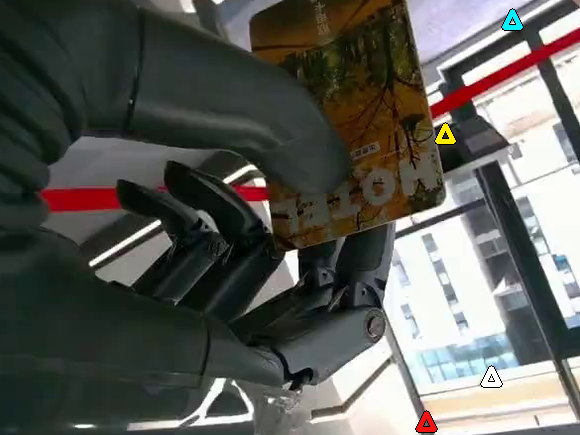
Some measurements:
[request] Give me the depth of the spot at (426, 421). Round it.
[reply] About 3.7 m from the camera.
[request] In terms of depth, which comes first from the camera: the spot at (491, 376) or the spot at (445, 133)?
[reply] Should be the spot at (445, 133).
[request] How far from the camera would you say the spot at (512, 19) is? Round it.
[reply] Its depth is about 2.7 m.
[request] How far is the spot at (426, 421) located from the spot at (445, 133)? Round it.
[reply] 3.4 m or so.
